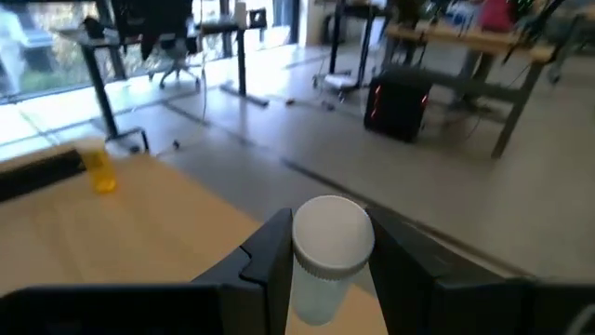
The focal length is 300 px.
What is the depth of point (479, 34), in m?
2.265
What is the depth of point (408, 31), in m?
2.496
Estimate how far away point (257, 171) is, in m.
2.126
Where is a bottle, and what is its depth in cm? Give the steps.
Position in the image: (89, 145)
Endpoints: (86, 137), (110, 191)
Apparent size = sqrt((110 - 86)^2 + (191 - 137)^2) = 59 px
Real size ≈ 6.3 cm
Distance = focal length * real size / apparent size = 300 * 6.3 / 59 = 32.0 cm
